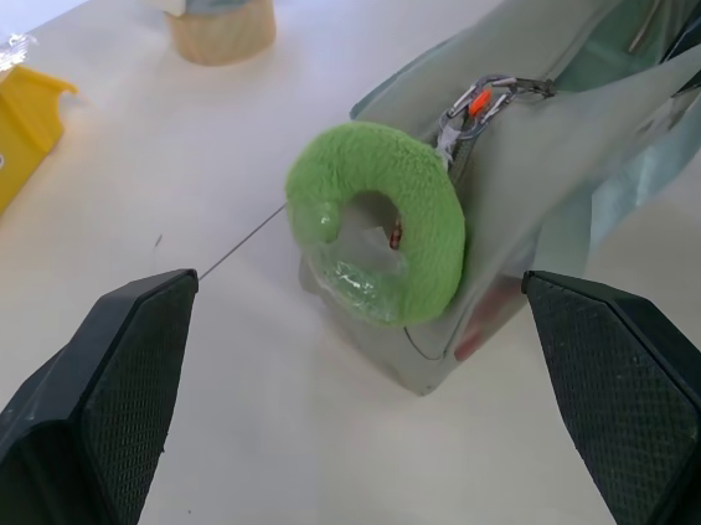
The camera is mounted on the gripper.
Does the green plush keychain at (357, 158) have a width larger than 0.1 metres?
No.
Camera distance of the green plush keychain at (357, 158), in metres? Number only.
0.164
